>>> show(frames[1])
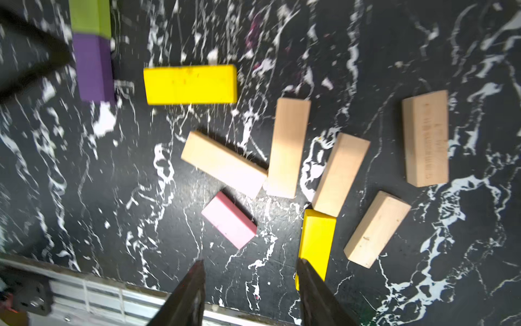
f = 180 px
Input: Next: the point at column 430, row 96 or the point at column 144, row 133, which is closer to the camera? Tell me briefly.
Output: the point at column 430, row 96
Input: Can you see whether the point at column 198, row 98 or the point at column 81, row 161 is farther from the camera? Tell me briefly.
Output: Probably the point at column 81, row 161.
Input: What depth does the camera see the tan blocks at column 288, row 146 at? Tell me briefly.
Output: 17.4 cm.
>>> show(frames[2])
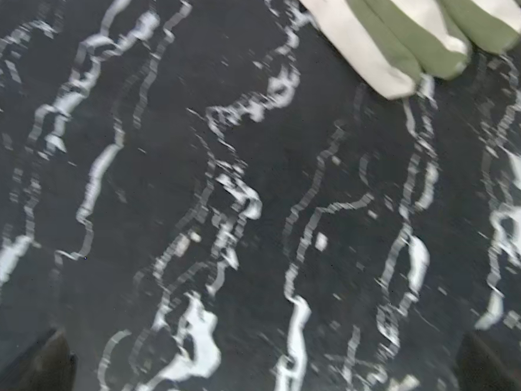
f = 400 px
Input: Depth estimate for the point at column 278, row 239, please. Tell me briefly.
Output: Maybe 23.9 cm.
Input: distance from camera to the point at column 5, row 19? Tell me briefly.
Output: 28.3 cm, roughly.
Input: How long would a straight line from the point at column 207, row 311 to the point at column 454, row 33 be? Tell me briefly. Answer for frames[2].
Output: Estimated: 21.7 cm.
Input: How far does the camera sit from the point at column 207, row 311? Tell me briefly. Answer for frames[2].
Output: Depth: 23.8 cm.
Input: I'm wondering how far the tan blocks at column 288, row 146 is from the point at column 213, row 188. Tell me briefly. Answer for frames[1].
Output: approx 9.7 cm
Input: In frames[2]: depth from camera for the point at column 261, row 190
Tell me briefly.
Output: About 24.4 cm from the camera.
